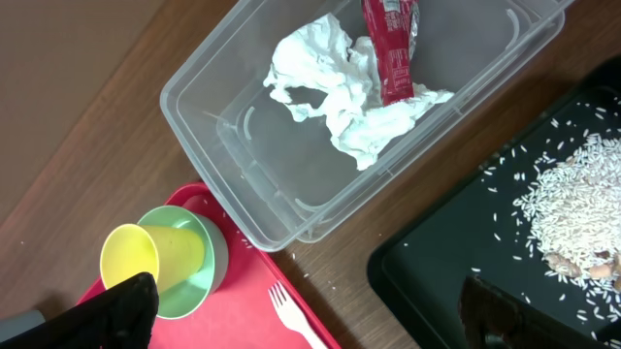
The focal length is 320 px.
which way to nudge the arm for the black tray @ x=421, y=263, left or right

right

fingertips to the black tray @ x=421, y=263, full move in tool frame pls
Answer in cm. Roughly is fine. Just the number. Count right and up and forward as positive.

11, -13, 16

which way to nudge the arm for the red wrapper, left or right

right

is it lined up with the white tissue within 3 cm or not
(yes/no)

no

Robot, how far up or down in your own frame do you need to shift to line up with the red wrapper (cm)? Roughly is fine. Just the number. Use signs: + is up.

8

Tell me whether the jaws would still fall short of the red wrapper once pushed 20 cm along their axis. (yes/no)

yes

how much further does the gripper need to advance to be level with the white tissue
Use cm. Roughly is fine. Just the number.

23

